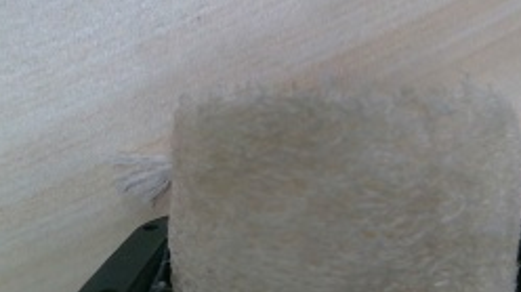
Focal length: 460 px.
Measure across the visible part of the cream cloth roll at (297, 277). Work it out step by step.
Actual span: about 5.4 cm
Endpoints: (173, 280), (516, 273)
Span in pixels = sqrt((516 - 173)^2 + (280 - 273)^2) = 343 px
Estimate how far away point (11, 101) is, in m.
0.11
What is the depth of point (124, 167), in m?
0.12
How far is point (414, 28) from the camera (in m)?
0.12
